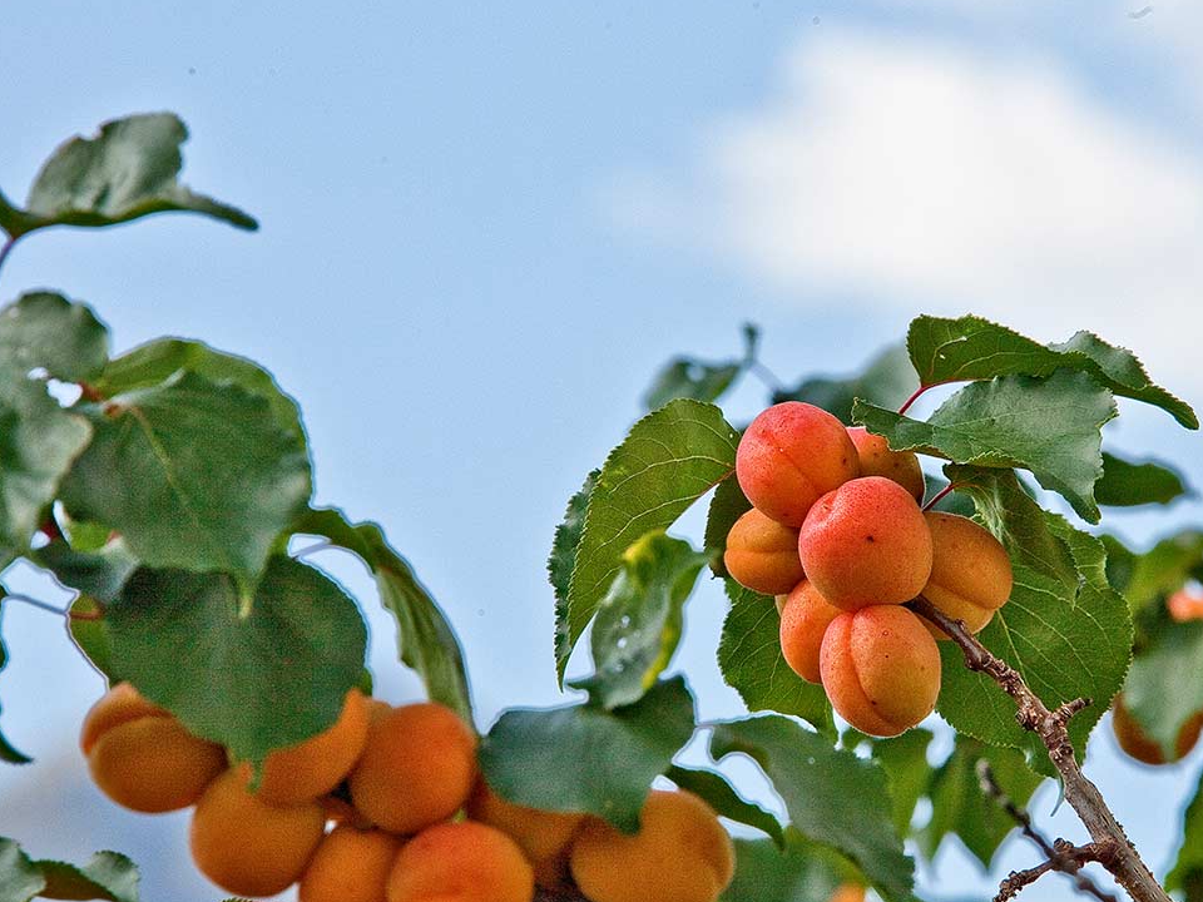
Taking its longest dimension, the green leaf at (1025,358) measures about 8.7 cm.
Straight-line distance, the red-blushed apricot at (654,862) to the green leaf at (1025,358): 20.3 cm.
